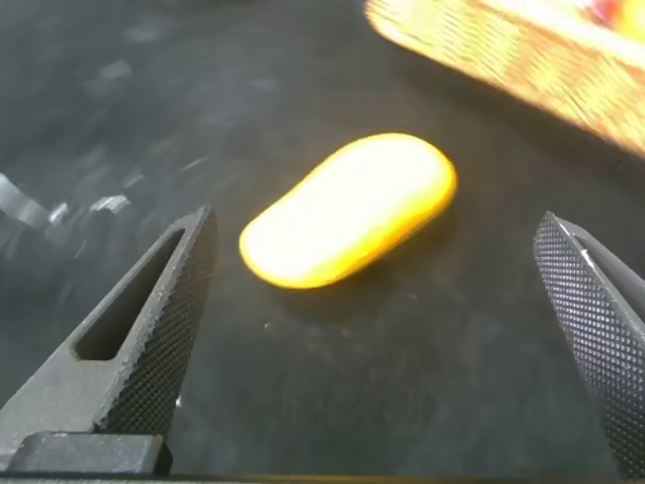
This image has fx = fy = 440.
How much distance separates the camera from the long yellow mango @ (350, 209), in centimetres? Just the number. 23
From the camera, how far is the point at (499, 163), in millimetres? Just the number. 259
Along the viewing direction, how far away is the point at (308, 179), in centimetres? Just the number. 25
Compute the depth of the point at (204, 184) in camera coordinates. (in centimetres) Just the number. 29
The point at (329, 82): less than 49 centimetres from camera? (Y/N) Y.
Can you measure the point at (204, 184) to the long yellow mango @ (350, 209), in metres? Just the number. 0.12
